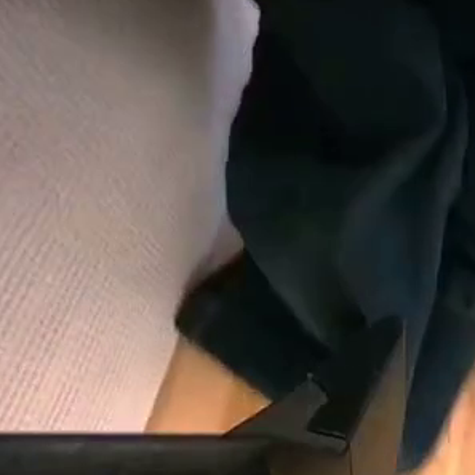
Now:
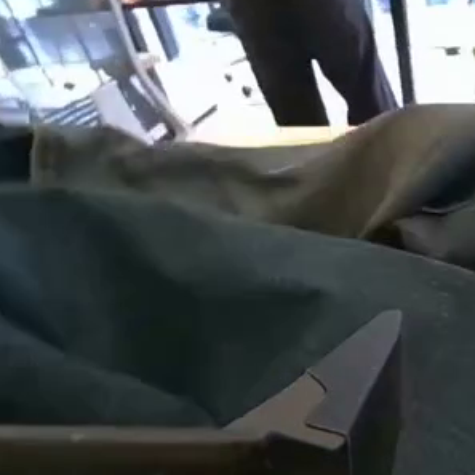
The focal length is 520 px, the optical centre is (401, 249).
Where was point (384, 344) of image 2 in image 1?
on the gripper
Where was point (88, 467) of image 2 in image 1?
on the gripper
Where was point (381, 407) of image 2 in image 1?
on the gripper
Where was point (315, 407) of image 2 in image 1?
on the gripper
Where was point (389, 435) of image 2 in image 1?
on the gripper
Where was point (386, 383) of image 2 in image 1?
on the gripper
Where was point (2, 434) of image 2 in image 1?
on the gripper
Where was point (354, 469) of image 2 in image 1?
on the gripper
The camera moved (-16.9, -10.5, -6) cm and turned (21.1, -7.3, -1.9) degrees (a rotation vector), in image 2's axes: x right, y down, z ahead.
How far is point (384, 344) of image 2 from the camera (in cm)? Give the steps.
Same point in image 1: it moves with the camera, so can't triangulate
Estimated depth ~ 8.6 cm
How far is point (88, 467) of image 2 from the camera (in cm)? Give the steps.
Same point in image 1: it moves with the camera, so can't triangulate
Estimated depth ~ 3.6 cm
